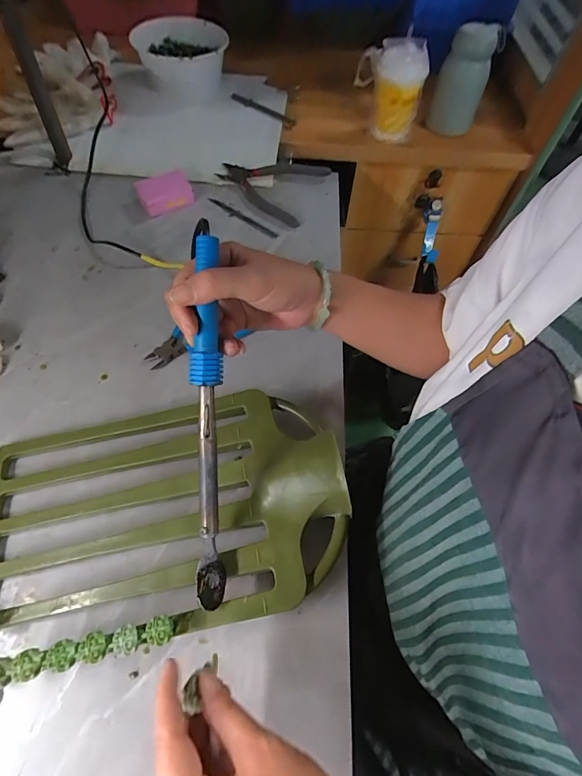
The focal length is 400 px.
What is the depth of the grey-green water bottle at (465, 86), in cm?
65.0
